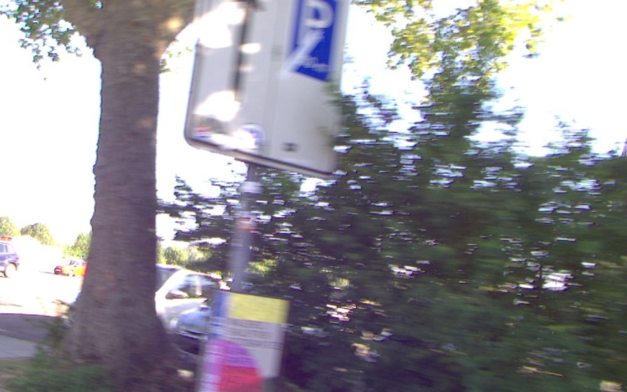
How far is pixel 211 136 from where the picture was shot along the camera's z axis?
5061 mm

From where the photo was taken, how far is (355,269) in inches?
227

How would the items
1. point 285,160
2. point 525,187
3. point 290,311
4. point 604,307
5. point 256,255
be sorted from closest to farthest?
point 525,187 → point 285,160 → point 604,307 → point 290,311 → point 256,255

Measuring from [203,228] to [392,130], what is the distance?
6.61 ft

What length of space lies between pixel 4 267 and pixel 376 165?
27489 millimetres

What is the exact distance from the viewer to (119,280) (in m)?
6.18

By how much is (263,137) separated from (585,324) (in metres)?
3.31

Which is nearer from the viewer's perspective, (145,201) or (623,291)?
(623,291)

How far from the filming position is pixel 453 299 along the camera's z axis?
502 centimetres

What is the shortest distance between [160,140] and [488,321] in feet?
12.1

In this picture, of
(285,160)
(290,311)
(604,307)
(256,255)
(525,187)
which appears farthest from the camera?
(256,255)

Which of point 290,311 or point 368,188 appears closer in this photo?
point 368,188

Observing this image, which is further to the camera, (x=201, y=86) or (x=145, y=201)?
(x=145, y=201)

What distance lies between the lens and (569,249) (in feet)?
17.1

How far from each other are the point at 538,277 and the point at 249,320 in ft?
7.75

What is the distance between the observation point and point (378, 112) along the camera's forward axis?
619 centimetres

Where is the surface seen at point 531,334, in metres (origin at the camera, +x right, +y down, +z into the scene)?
(1.57, 0.99, 5.12)

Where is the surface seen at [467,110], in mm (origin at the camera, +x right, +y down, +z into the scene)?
(1111, -598, 5219)

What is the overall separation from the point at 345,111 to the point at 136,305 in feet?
8.87

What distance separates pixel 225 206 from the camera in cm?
656

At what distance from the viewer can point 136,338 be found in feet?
20.4

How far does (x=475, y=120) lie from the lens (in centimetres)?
535

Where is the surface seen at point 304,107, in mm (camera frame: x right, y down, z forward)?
(-97, -714, 5635)
